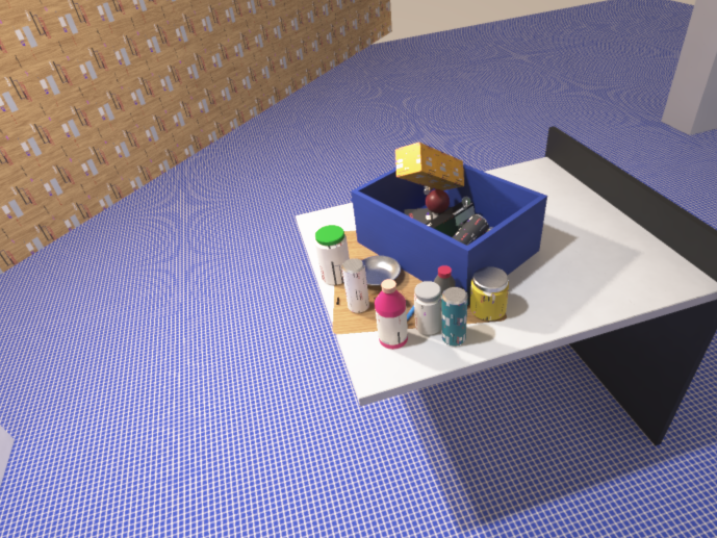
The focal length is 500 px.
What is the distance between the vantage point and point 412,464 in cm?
158.8

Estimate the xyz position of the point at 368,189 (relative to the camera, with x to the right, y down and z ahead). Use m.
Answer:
(0.029, -0.216, 1.368)

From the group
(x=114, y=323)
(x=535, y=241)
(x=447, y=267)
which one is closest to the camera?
(x=447, y=267)

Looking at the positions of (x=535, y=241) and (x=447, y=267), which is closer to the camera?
(x=447, y=267)

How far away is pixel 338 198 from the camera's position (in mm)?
2911

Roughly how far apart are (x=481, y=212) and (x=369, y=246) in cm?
32.9

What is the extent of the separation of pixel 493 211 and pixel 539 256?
6.81 inches

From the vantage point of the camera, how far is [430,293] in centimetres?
107.5

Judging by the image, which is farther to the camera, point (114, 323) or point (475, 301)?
point (114, 323)

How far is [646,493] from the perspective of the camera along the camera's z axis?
1444 millimetres

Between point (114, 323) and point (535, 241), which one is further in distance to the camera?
point (114, 323)

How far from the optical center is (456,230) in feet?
4.45

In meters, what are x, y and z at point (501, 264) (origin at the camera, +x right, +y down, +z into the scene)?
(0.349, -0.010, 1.223)

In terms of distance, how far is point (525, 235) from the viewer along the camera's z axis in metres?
1.24

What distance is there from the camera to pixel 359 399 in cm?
102.8

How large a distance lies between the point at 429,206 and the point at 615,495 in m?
0.99

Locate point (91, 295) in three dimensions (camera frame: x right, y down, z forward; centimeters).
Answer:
(-129.8, 12.6, 244.0)

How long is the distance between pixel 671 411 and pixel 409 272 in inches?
34.45

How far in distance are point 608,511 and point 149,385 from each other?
1.63 meters

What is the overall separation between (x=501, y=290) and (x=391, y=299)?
0.25 metres

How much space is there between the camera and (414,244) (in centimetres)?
123.4

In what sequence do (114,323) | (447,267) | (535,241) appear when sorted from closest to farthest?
(447,267) < (535,241) < (114,323)

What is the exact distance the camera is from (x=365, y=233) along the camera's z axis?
1.39m
